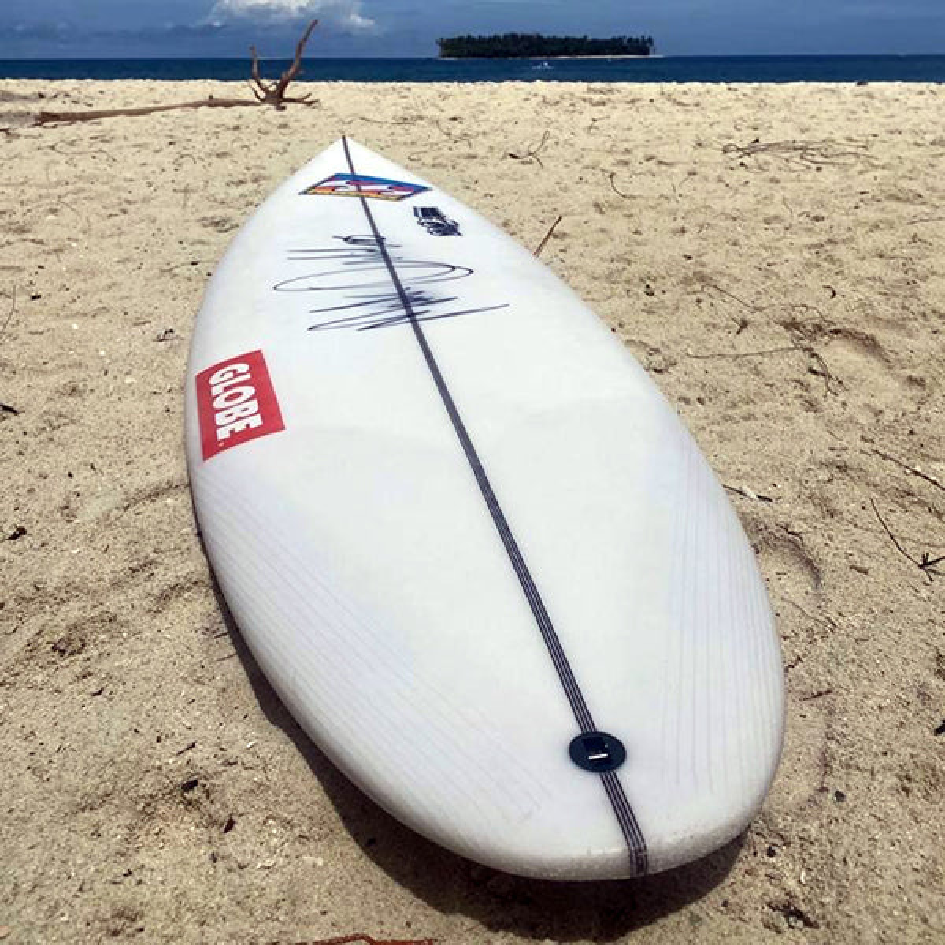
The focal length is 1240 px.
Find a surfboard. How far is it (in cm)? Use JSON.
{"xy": [476, 536], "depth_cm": 119.2}
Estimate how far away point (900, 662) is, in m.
1.23
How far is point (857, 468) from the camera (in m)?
1.45
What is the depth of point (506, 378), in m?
1.37
